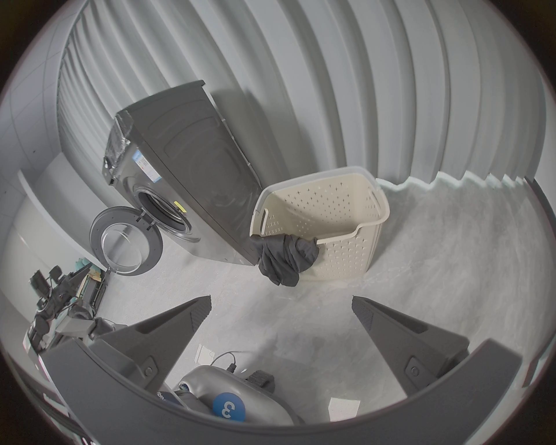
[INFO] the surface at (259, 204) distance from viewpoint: 0.52 m
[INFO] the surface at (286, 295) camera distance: 0.62 m
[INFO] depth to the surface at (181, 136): 0.41 m
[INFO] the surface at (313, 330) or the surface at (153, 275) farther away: The surface at (153, 275)
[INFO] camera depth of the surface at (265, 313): 0.60 m
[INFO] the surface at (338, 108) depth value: 0.56 m
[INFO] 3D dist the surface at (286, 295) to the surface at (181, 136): 0.74 m
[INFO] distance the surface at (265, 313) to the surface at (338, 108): 0.99 m
